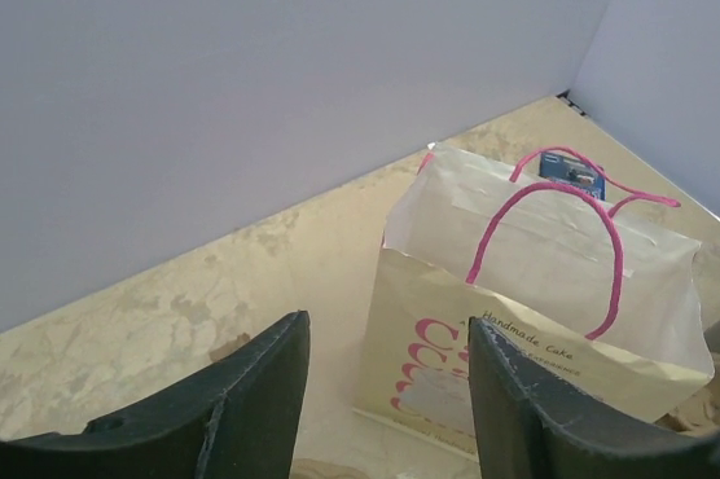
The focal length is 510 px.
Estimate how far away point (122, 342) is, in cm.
52.4
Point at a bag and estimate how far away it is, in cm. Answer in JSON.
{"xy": [474, 219], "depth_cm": 41.4}
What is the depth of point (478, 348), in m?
0.126
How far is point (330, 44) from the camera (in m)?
0.535
